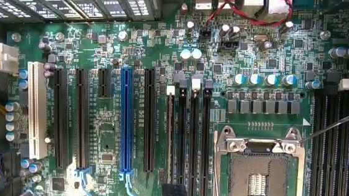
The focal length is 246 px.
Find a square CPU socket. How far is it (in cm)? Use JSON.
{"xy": [258, 178], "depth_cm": 21.2}
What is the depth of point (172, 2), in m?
0.208
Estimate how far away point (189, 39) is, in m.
0.210
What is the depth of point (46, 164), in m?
0.229
